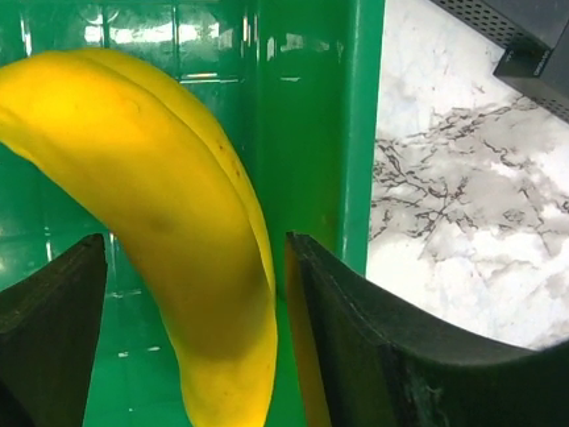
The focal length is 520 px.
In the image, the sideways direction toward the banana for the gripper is left.
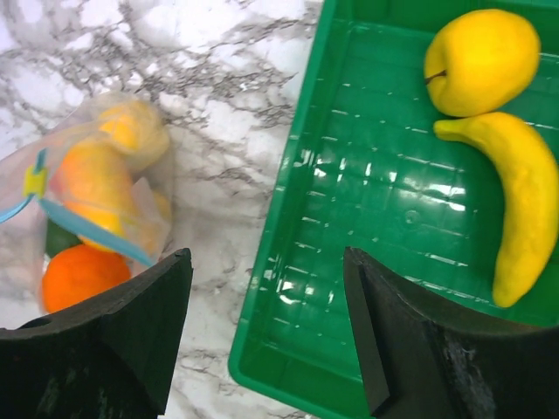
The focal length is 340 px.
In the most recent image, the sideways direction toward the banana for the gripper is right.
